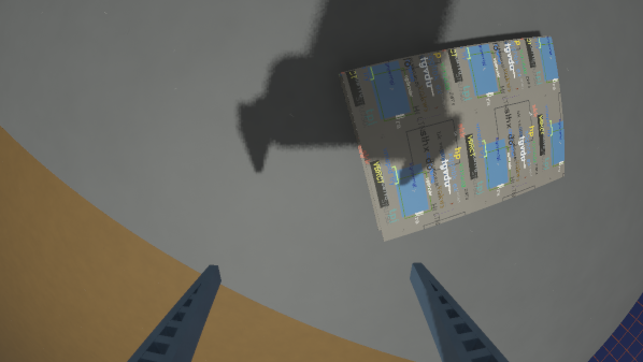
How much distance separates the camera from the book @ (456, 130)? Roughly 19 cm from the viewpoint.
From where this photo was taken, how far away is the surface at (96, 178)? The surface at (96, 178) sits about 20 cm away.
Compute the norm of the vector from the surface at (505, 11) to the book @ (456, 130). About 11 cm, straight-line.
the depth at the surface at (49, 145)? 19 cm or so.
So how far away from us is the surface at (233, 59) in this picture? Looks like 18 cm.
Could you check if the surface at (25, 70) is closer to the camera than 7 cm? no
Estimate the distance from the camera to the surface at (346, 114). 20 cm or so.
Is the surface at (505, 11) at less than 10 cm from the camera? no
